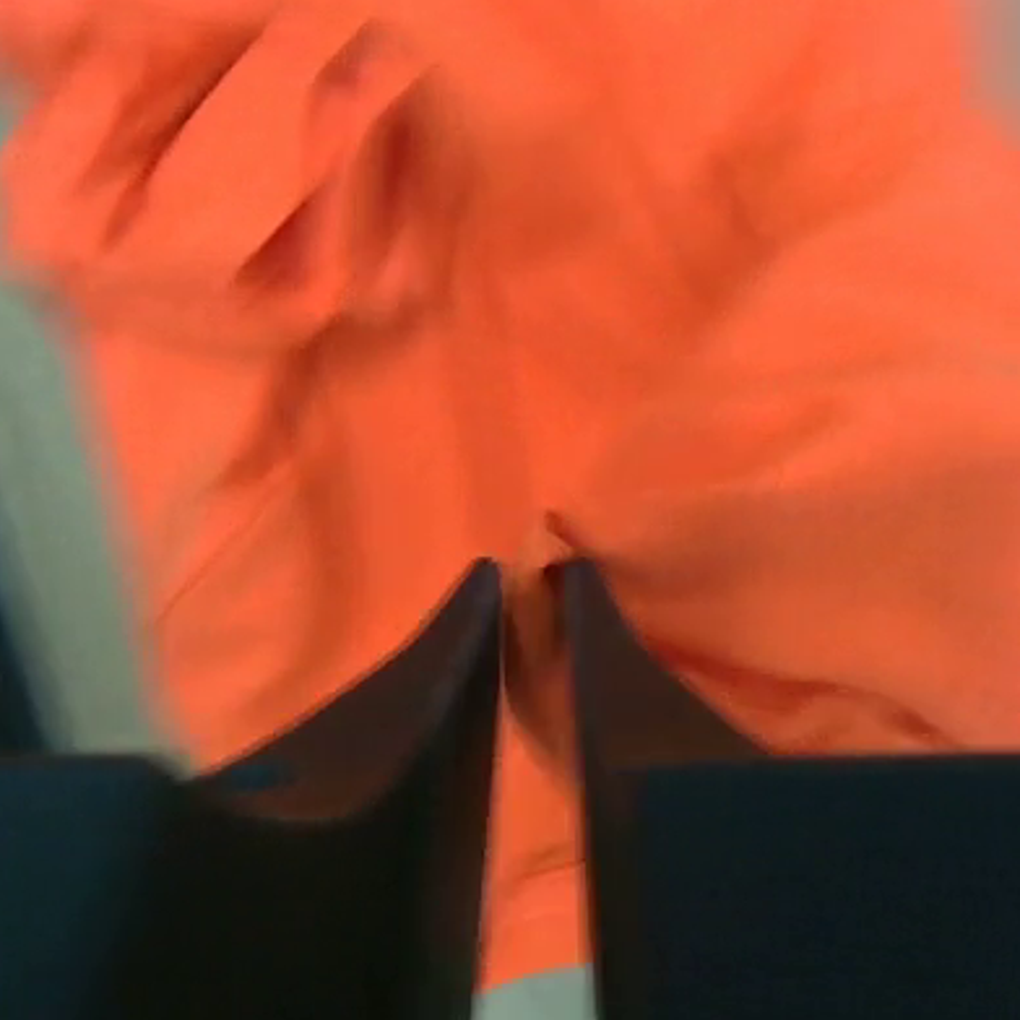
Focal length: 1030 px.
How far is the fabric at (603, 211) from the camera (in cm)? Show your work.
Physical span ~ 22.4 cm
Endpoints: (97, 428), (985, 48)
Span in pixels = sqrt((985 - 97)**2 + (428 - 48)**2) = 966 px
Distance from the camera = focal length * physical span / span in pixels = 1030 * 22.4 / 966 = 23.9 cm
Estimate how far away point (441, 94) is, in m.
0.220
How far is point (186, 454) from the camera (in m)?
0.240
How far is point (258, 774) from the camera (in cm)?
7.5
